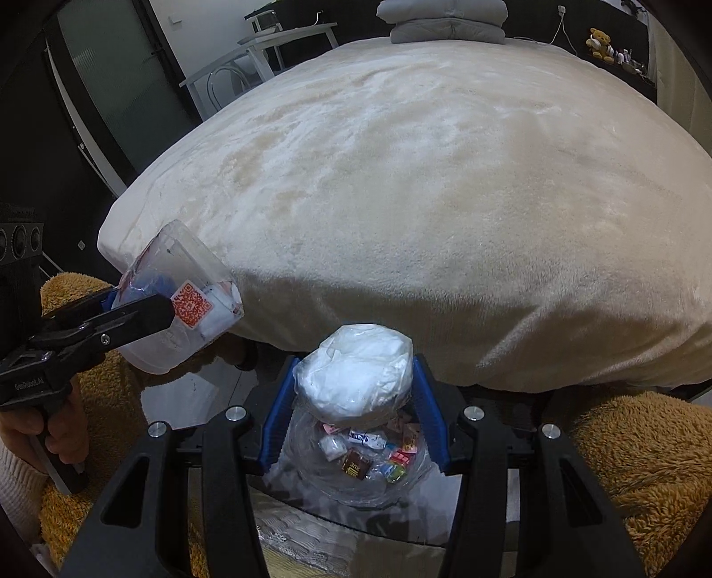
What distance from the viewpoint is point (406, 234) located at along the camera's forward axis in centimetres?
17.9

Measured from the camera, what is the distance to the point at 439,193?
0.182m

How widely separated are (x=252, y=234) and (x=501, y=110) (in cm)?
29.8

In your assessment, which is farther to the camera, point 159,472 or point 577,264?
point 577,264

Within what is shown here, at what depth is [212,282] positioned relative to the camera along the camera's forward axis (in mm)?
129

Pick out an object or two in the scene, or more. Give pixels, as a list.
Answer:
- white desk (285, 40)

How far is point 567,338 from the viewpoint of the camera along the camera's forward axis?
15.2cm

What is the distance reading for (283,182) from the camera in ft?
0.801

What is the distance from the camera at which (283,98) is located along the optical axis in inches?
15.94

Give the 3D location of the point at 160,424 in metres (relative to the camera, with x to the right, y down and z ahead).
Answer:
(-0.060, 0.041, 0.063)

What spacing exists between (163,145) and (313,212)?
1.573 meters

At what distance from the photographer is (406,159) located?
0.207 metres

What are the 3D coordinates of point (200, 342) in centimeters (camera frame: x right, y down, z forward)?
(-8.7, 2.7, 13.7)

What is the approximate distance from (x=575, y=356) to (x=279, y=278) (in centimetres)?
25.1

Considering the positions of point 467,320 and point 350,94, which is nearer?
point 467,320

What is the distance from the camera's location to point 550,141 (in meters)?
0.171

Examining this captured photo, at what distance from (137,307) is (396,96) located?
37.2 cm

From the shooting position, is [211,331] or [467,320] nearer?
[211,331]
